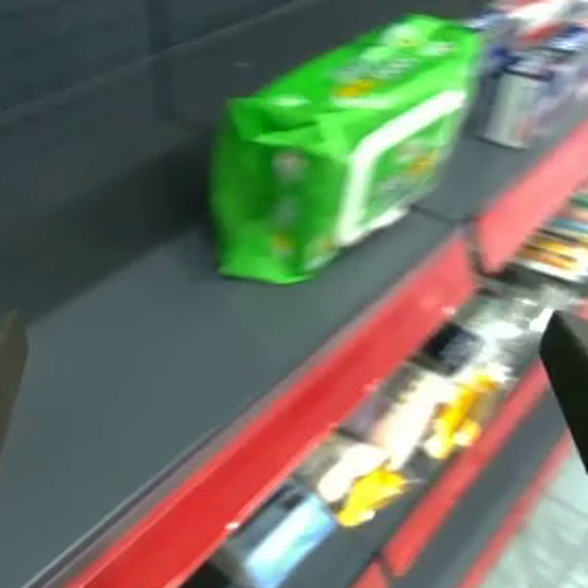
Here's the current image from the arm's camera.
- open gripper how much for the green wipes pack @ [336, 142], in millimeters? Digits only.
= 110
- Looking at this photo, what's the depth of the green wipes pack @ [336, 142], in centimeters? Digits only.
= 36.2
